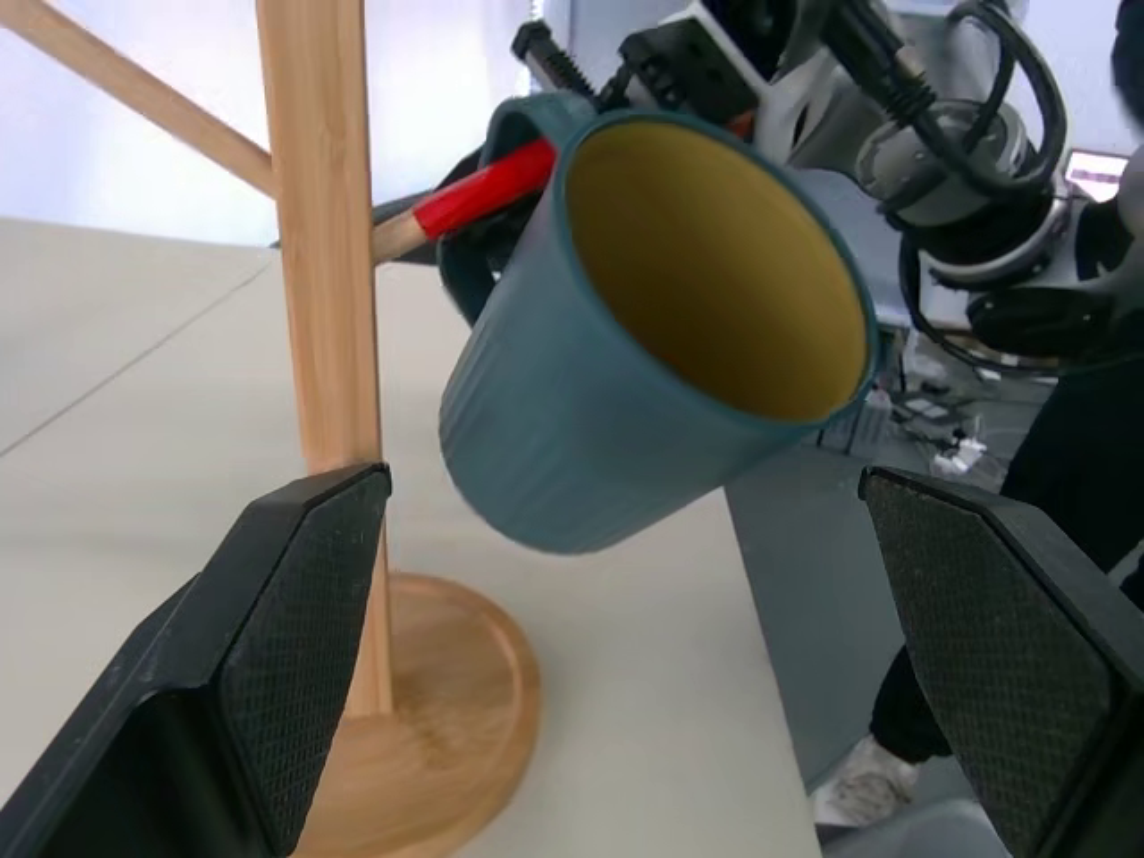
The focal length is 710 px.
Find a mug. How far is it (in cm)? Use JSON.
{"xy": [621, 374], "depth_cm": 12.6}
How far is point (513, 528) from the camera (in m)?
0.178
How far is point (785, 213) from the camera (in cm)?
16.9
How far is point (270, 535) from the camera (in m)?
0.071
